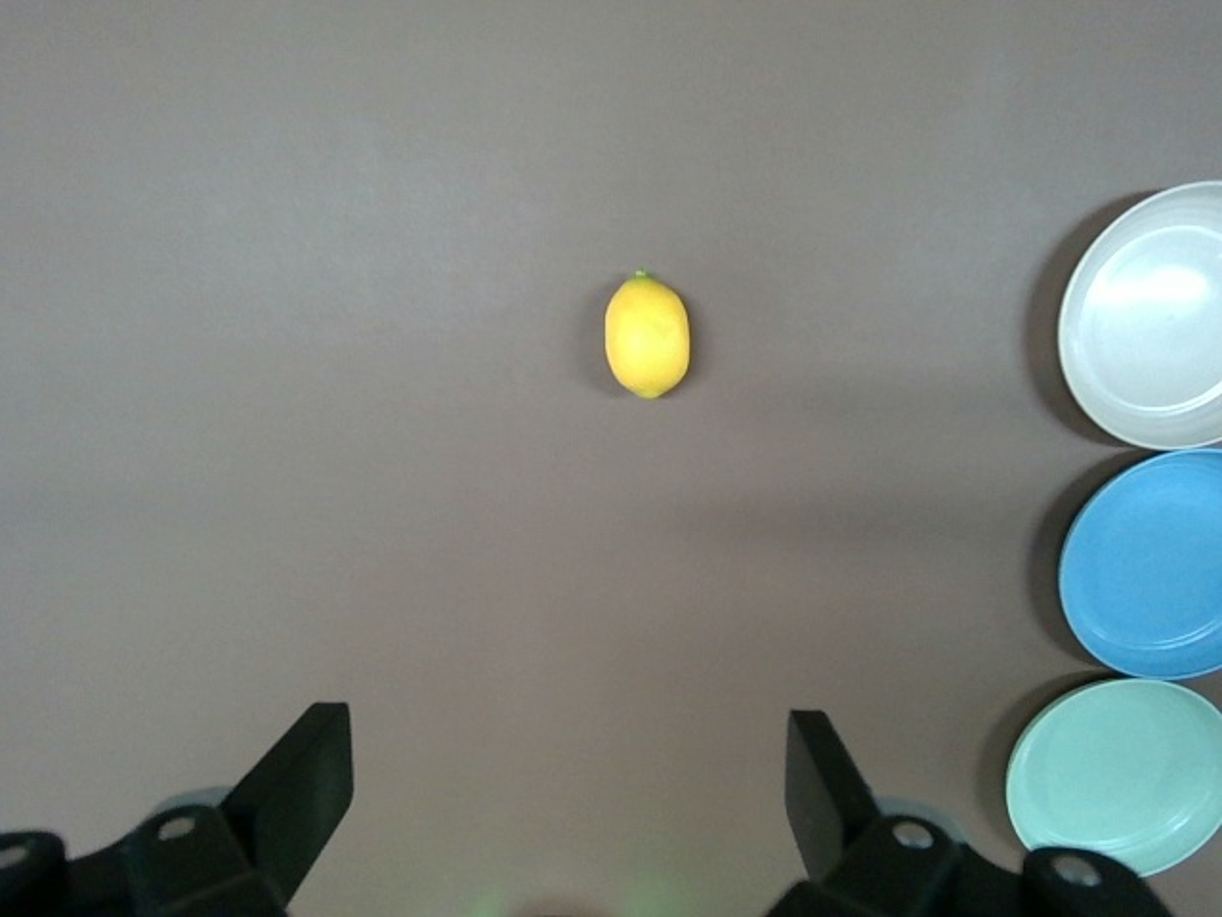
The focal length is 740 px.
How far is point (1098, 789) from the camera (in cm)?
65.7
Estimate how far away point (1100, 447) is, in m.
0.600
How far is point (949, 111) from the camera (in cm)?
54.7
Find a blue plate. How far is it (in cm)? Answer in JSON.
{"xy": [1142, 545], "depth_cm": 61.0}
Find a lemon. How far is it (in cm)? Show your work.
Pixel: (646, 316)
Edges: (647, 272), (647, 398)
Apparent size = 398 - 272 = 126 px
True size: about 9.3 cm
Depth = focal length * true size / apparent size = 740 * 9.3 / 126 = 54.6 cm
